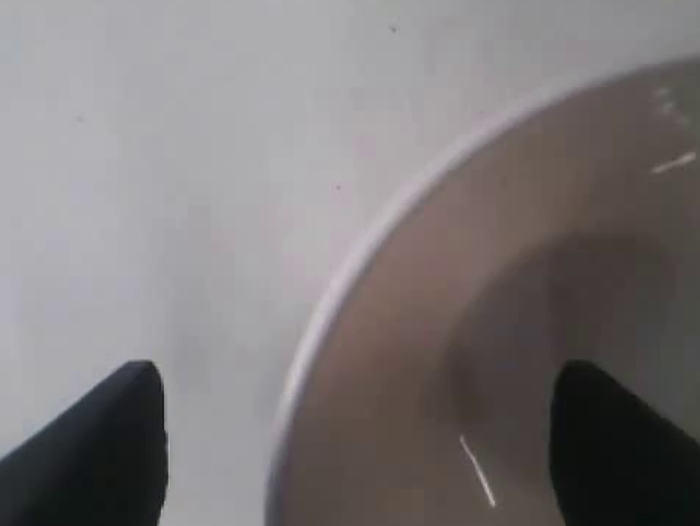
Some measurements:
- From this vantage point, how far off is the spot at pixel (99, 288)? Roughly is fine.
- 13 centimeters
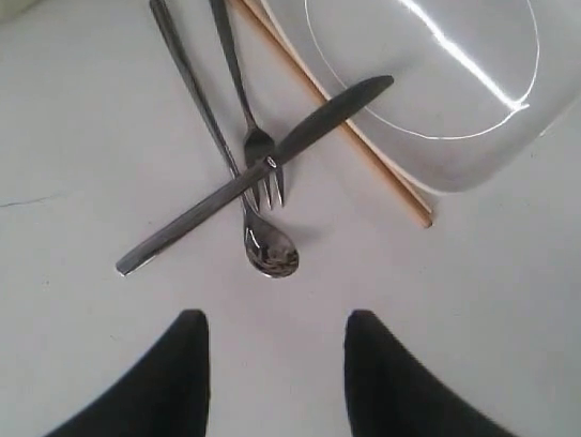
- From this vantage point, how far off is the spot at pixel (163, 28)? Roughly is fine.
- 33 centimeters
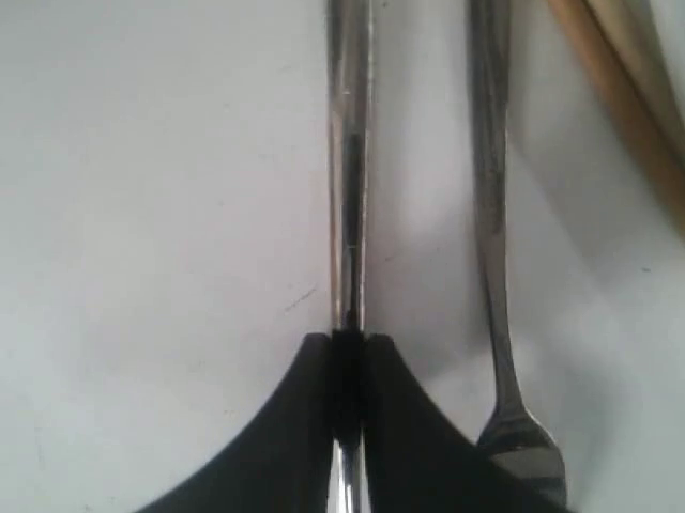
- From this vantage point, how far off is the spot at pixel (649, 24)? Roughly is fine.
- 12 centimeters
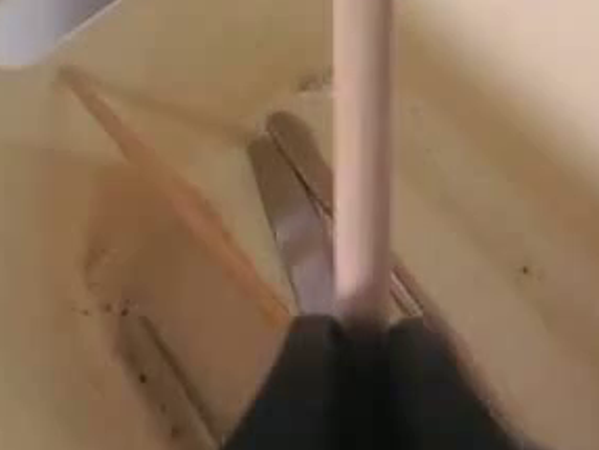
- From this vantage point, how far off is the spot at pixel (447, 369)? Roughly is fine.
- 10 centimeters
